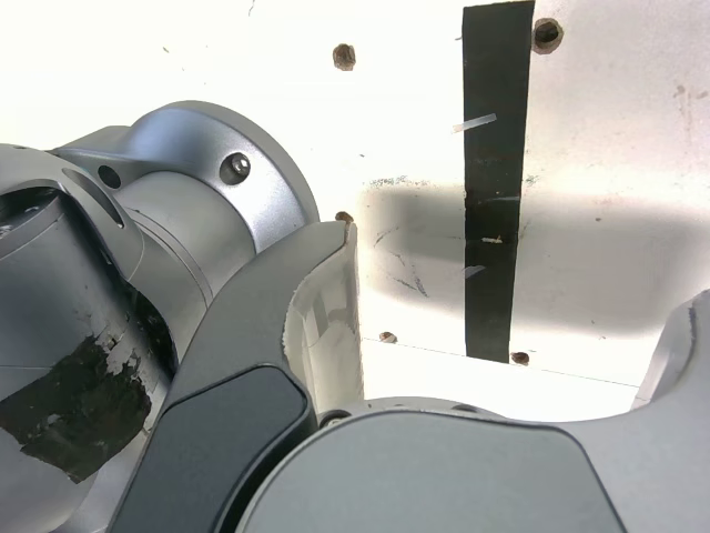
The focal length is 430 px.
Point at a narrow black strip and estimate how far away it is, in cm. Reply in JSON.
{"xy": [496, 32], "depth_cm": 13.1}
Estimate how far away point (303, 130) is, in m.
0.17
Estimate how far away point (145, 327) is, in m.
0.14
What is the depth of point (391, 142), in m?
0.16
